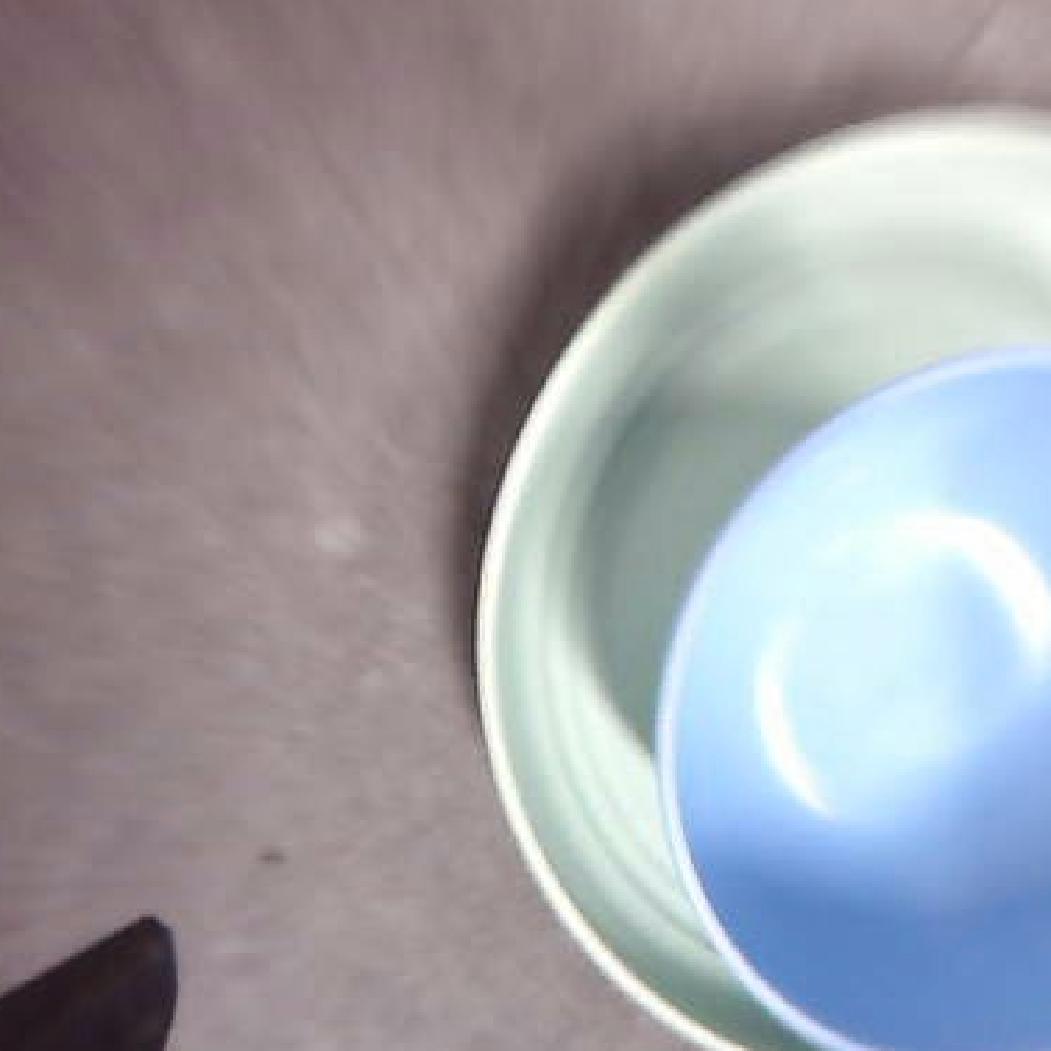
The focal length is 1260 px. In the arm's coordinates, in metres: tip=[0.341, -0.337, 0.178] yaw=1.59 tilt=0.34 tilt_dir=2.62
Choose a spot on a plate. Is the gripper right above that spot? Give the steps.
Plate: pixel (659, 450)
Where the gripper would land: (535, 742)
Error right in the picture ≈ 0.027 m
Error up in the picture ≈ 0.059 m
Picture right, in the arm's axes = (cos(yaw), sin(yaw)) = (cos(1.59), sin(1.59)) = (-0.019, 1.000)
Picture up, in the arm's axes = (-sin(yaw), cos(yaw)) = (-1.000, -0.019)
Move = error right × picture right + error up × picture up = 0.027 × (-0.019, 1.000) + 0.059 × (-1.000, -0.019) = (-0.060, 0.026) m
Target = tip + move = (0.341, -0.337) + (-0.060, 0.026) = (0.281, -0.311) m
Distance to move = √((-0.060)² + 0.026²) = 0.065 m
Lined up (within 0.02 m)? 0.065 ≥ 0.02, so no
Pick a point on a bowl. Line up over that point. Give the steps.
Bowl: pixel (991, 723)
Where the gripper would land: (535, 742)
Error right in the picture ≈ 0.103 m
Error up in the picture ≈ 0.000 m
Picture right, in the arm's axes = (cos(yaw), sin(yaw)) = (cos(1.59), sin(1.59)) = (-0.019, 1.000)
Picture up, in the arm's axes = (-sin(yaw), cos(yaw)) = (-1.000, -0.019)
Move = error right × picture right + error up × picture up = 0.103 × (-0.019, 1.000) + 0.000 × (-1.000, -0.019) = (-0.002, 0.103) m
Target = tip + move = (0.341, -0.337) + (-0.002, 0.103) = (0.339, -0.234) m
Distance to move = √((-0.002)² + 0.103²) = 0.103 m
Lined up to begin with (within 0.02 m)? 0.103 ≥ 0.02, so no
